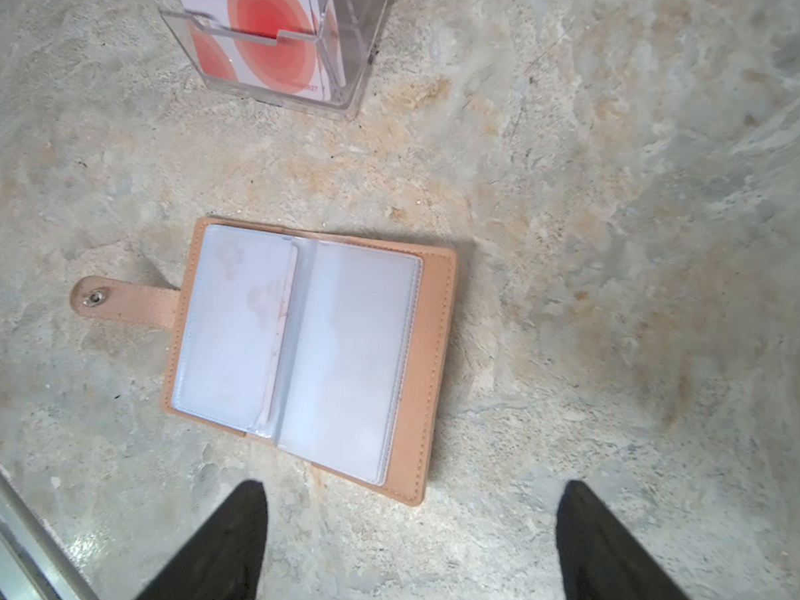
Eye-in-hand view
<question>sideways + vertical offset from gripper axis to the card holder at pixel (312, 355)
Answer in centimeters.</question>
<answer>4.7 centimetres to the left / 5.5 centimetres down</answer>
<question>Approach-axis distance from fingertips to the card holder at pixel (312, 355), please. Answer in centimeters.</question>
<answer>11.1 centimetres</answer>
